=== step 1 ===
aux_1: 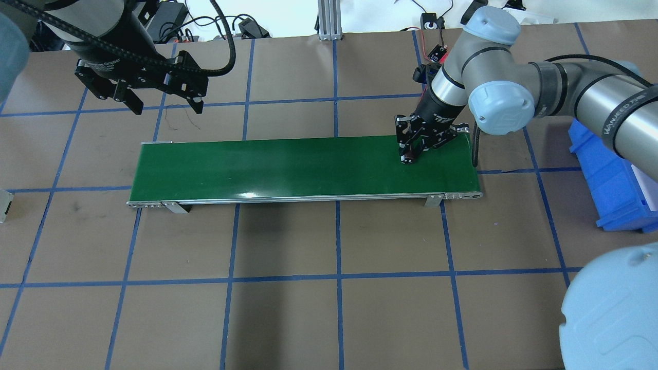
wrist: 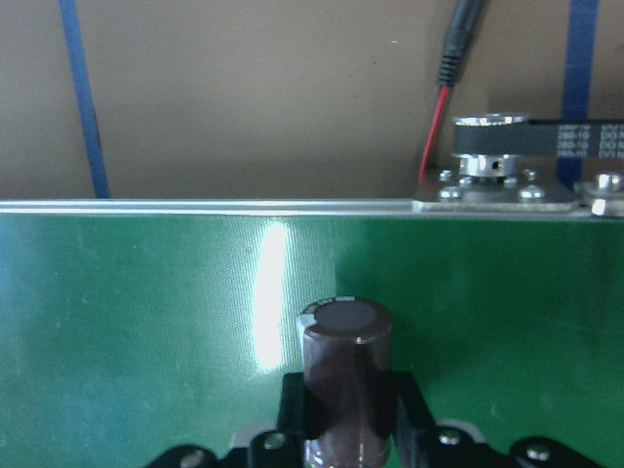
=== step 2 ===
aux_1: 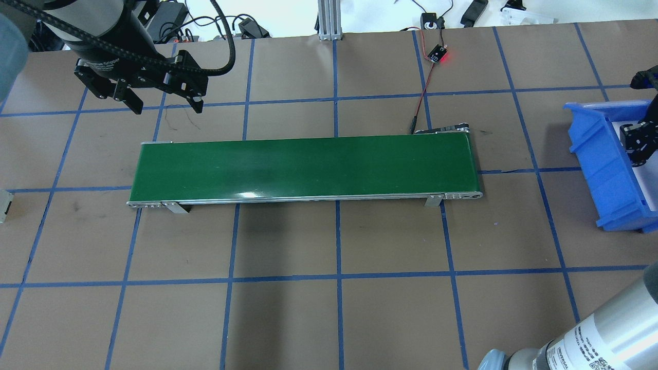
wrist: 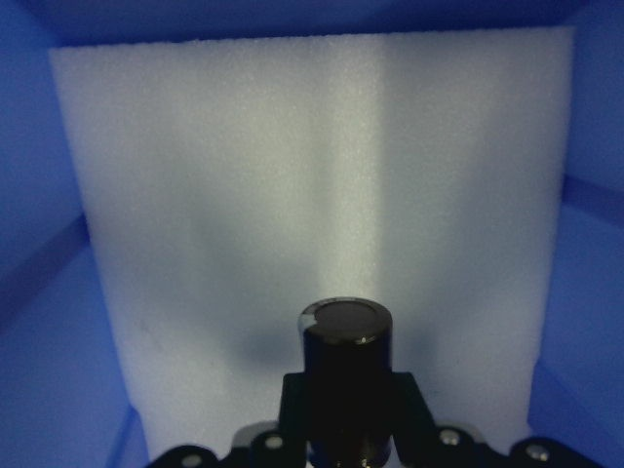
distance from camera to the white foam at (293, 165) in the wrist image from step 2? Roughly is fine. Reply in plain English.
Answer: 179 mm, roughly.
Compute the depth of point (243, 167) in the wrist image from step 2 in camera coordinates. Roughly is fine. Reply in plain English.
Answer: Its depth is about 177 mm.
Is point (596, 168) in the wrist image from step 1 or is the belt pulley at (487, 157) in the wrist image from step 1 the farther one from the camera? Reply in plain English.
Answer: point (596, 168) in the wrist image from step 1
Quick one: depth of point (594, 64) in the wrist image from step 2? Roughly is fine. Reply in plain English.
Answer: I'd estimate 171 mm.
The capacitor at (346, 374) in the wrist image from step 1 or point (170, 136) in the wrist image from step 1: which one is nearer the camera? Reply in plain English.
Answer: The capacitor at (346, 374) in the wrist image from step 1 is closer to the camera.
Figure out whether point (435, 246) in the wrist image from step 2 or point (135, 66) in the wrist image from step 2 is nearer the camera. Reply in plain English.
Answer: That would be point (135, 66) in the wrist image from step 2.
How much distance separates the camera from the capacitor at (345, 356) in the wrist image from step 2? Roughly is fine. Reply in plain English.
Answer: The depth is 137 mm.
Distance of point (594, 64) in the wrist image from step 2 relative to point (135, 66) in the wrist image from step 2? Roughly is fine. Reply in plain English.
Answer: Close to 171 mm.
